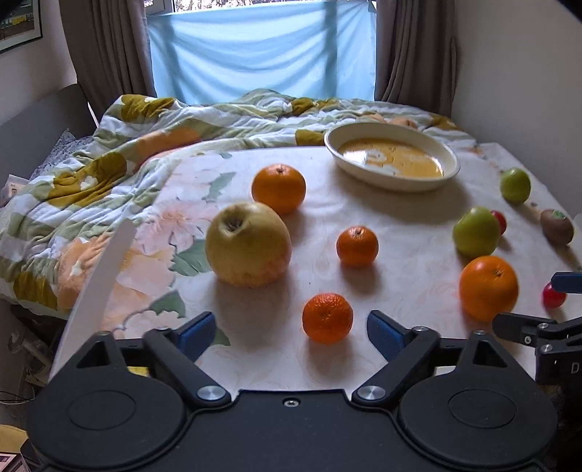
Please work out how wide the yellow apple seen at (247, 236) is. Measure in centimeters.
6.7 centimeters.
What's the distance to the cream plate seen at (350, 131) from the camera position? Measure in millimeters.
401 millimeters.
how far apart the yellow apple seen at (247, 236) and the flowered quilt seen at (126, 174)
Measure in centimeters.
84.3 centimeters.
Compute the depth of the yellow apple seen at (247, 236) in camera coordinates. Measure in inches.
7.6 inches.
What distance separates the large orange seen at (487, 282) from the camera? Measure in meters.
0.169 meters.
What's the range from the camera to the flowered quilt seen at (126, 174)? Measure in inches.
30.9 inches.
